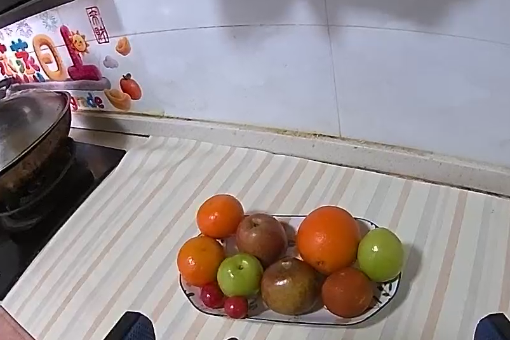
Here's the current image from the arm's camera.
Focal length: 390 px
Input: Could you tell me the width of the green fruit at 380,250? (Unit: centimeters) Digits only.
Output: 5.0
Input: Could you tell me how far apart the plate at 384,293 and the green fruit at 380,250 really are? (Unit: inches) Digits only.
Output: 2.2
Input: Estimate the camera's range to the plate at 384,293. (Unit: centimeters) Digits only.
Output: 43.5
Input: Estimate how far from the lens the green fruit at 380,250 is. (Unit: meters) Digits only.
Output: 0.417
